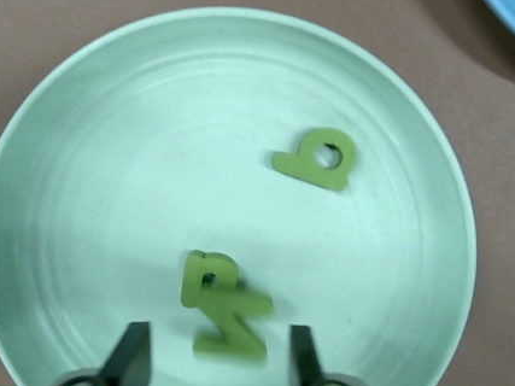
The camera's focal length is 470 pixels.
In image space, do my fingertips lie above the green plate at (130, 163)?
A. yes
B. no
B.

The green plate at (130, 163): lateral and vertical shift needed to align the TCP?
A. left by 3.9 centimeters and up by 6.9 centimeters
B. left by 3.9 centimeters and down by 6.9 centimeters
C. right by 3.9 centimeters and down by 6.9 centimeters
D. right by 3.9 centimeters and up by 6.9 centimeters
A.

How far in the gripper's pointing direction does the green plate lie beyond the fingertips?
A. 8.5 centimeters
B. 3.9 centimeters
B.

